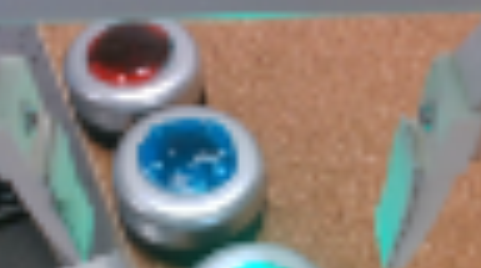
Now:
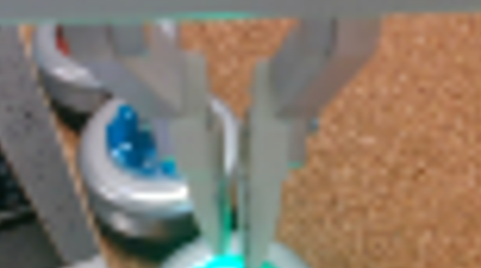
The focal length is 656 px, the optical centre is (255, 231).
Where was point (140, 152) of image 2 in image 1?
[171, 170]
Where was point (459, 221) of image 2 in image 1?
[453, 232]
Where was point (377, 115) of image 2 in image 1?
[380, 134]
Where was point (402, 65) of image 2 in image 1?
[402, 88]
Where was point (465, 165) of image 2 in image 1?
[459, 182]
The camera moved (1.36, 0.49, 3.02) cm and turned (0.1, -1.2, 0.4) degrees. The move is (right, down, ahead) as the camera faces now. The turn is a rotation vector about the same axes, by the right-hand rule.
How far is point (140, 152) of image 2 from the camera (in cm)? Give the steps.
Same point in image 1: (171, 170)
Lens distortion: small
Without the rotation = (171, 170) rotated by (-0.1, 1.2, -0.4) degrees = (185, 172)
Shift in x = 185 - 140 = 45 px
Pixels from centre = 185 - 255 = -70 px
Depth = (focal length · move right - pixels from centre · move ahead) / shift = (656 · 1.36 - (-70) · 3.02) / 45 = (892.16 - (-211.4)) / 45 = 1103.56 / 45 = 24.5 cm
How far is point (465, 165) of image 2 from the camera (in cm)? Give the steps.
Same point in image 1: (459, 182)
Lens distortion: small
Without the rotation = (459, 182) rotated by (-0.1, 1.2, -0.4) degrees = (474, 181)
Shift in y = 181 - 165 = 16 px
Pixels from centre = 181 - 231 = -50 px
Depth = (focal length · move down - pixels from centre · move ahead) / shift = (656 · 0.49 - (-50) · 3.02) / 16 = (321.44 - (-151)) / 16 = 472.44 / 16 = 29.5 cm
